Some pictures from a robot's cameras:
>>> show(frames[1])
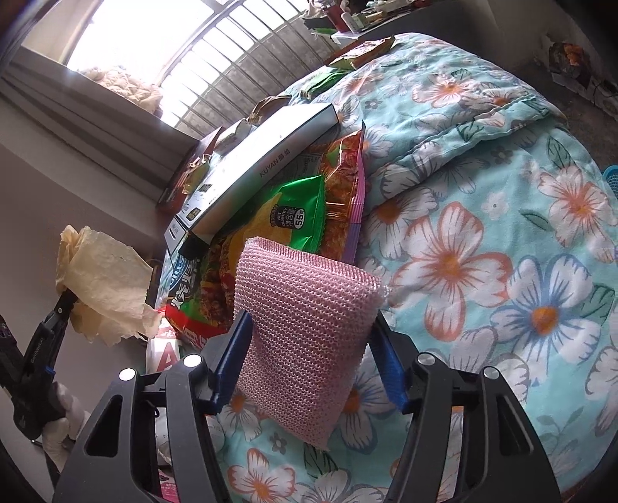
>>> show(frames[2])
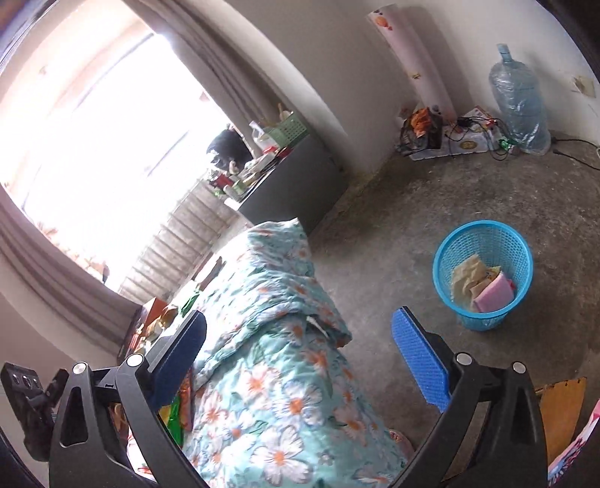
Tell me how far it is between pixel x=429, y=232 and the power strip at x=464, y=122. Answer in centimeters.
~65.2 centimetres
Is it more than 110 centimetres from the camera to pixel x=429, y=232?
no
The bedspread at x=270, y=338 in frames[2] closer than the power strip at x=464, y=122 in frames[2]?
yes
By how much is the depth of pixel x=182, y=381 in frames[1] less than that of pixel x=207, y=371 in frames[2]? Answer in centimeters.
24.7 centimetres
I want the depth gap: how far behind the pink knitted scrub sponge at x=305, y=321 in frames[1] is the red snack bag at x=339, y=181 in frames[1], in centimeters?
~7.0 centimetres
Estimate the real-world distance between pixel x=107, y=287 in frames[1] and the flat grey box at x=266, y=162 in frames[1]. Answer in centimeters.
~18.5 centimetres
